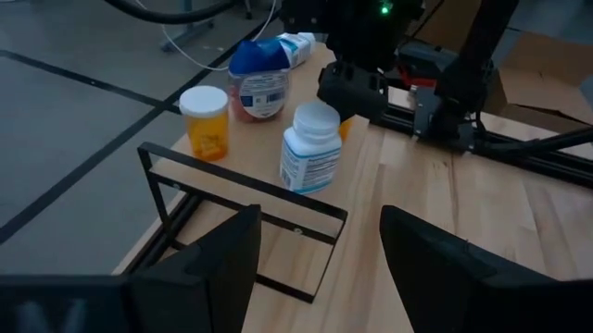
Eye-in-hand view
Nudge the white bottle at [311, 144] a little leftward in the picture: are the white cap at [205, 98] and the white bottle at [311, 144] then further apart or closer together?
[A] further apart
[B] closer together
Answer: [B]
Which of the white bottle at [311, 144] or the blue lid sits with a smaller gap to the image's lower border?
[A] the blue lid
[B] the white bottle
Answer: [B]
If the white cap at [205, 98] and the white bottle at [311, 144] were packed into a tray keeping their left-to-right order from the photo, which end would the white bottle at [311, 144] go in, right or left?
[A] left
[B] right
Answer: [B]
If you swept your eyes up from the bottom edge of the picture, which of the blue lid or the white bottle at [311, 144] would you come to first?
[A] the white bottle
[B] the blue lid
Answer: [A]
